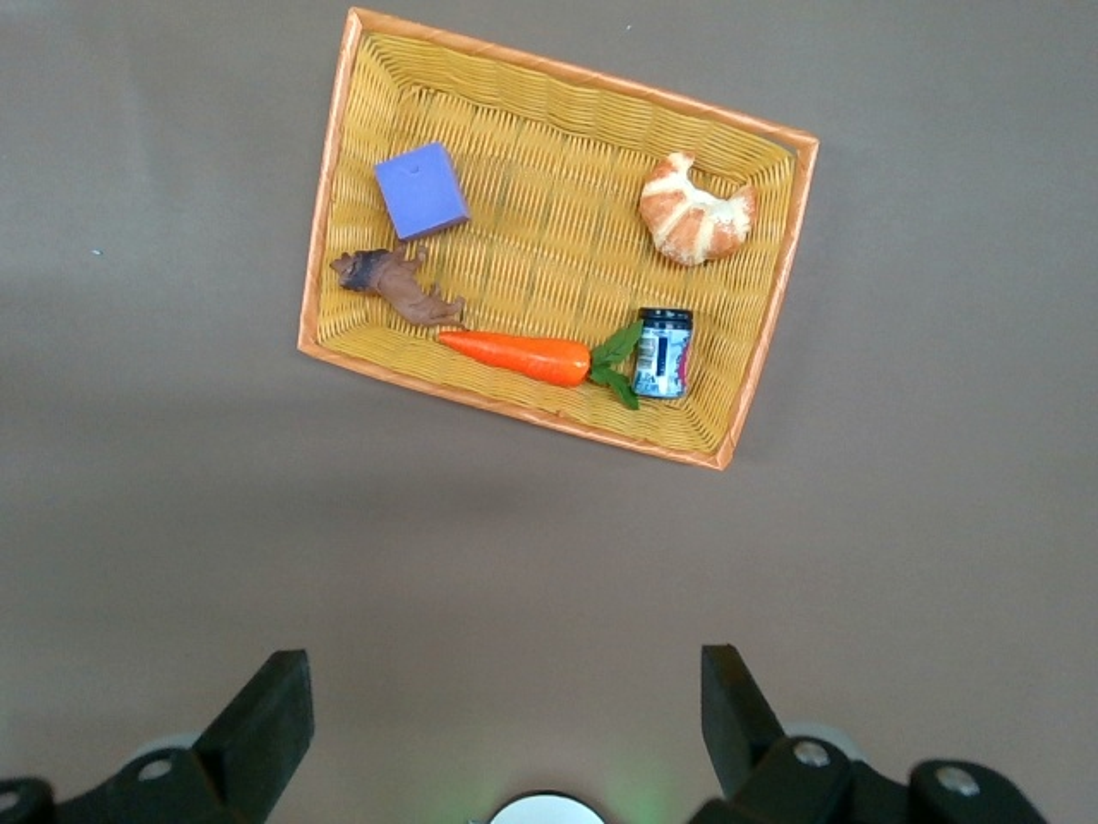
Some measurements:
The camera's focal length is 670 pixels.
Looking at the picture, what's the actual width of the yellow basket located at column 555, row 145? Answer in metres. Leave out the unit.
0.398
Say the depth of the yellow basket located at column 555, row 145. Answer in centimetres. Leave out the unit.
59.7
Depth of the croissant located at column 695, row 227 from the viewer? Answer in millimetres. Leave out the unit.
562
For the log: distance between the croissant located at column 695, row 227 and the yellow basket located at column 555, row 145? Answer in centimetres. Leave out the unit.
15.0
